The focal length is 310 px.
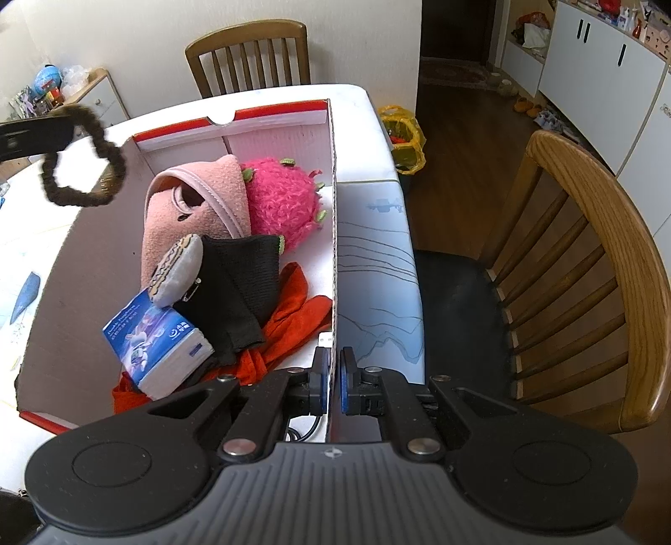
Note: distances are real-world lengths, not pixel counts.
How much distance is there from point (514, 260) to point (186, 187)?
57.7 cm

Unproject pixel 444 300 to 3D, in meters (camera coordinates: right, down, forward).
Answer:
(0.222, 0.040, 0.610)

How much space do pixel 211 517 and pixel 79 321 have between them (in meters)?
0.244

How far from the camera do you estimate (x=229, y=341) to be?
0.201m

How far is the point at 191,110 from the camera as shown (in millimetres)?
475

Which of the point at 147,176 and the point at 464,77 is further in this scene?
the point at 464,77

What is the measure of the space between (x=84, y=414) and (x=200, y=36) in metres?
1.279

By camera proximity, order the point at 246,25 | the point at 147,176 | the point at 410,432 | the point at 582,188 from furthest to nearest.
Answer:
the point at 246,25 > the point at 582,188 > the point at 147,176 > the point at 410,432

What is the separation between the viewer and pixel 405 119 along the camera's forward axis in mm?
1151

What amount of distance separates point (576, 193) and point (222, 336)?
494mm

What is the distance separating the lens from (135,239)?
0.898 ft

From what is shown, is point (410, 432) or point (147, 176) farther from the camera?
point (147, 176)

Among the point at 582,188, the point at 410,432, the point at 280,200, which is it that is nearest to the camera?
the point at 410,432

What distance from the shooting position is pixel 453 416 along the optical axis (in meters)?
0.068

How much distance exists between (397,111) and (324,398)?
1372 mm

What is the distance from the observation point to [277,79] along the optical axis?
3.215ft

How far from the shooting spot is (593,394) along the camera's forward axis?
76.8cm

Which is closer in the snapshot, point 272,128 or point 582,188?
point 272,128

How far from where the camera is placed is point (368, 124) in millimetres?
396

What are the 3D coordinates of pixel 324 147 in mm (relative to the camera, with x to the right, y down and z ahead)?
(-10, -129, 286)

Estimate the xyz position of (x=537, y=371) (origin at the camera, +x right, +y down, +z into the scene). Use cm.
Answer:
(37.0, 16.6, 46.9)

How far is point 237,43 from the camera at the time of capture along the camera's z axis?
83.4 centimetres

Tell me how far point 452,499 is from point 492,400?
0.039 metres
